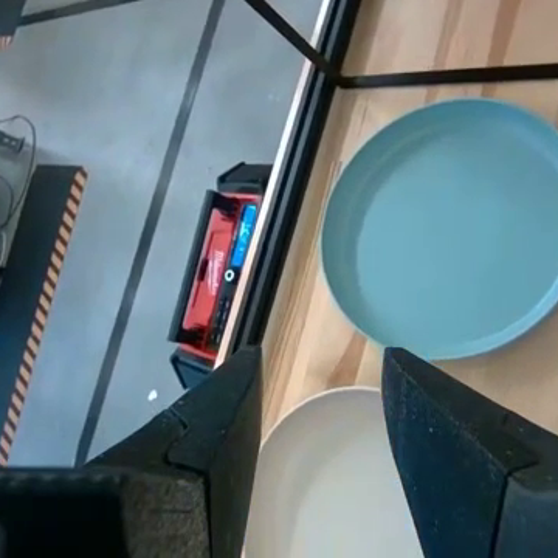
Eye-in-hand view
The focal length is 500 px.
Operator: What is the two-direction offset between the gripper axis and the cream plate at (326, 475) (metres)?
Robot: right 0.021; down 0.211
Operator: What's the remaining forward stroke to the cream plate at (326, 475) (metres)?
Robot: 0.211
